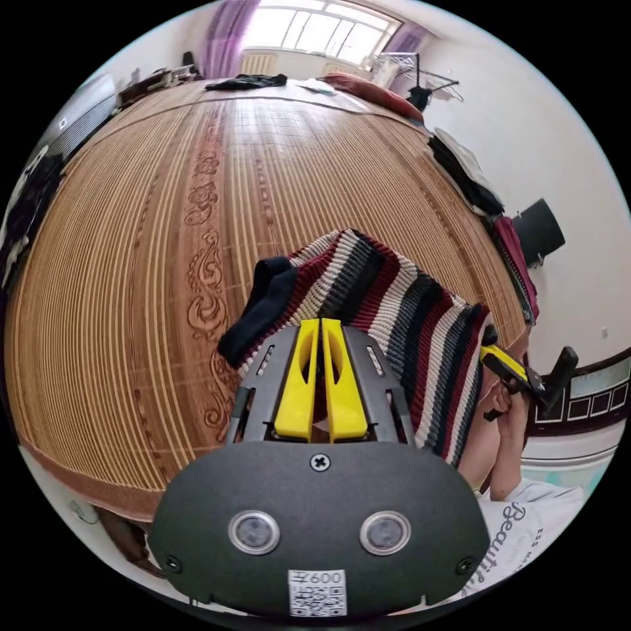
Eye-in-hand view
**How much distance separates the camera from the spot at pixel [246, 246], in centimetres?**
That's 27.2 cm.

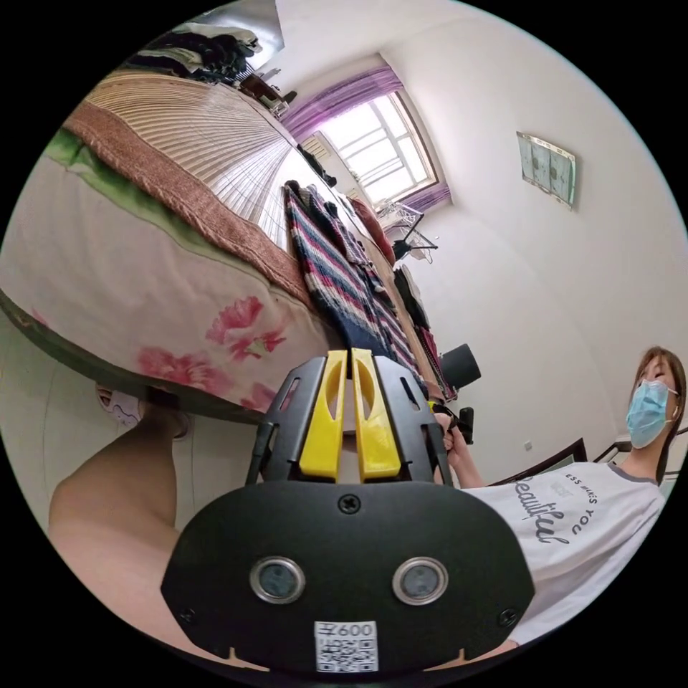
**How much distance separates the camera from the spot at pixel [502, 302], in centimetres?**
That's 324.7 cm.

